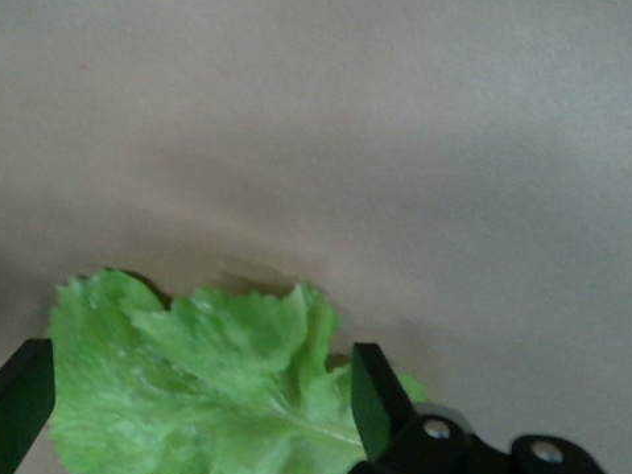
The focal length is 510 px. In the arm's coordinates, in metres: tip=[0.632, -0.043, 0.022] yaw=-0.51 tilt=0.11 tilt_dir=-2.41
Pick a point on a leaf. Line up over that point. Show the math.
Leaf: at (211, 398)
Where the gripper would land: (207, 354)
Gap right in the picture ≈ -0.001 m
Gap up in the picture ≈ -0.028 m
Picture right, in the arm's axes = (cos(yaw), sin(yaw)) = (cos(-0.51), sin(-0.51)) = (0.873, -0.488)
Picture up, in the arm's axes = (-sin(yaw), cos(yaw)) = (0.488, 0.873)
Move = gap right * picture right + gap up * picture up = -0.001 * (0.873, -0.488) + (-0.028) * (0.488, 0.873) = (-0.015, -0.024) m
Goal = tip + move = (0.632, -0.043) + (-0.015, -0.024) = (0.617, -0.067) m
Distance to move = sqrt((-0.015)^2 + (-0.024)^2) = 0.028 m
Lined up before moving (within 0.02 m)? 0.028 >= 0.02, so no
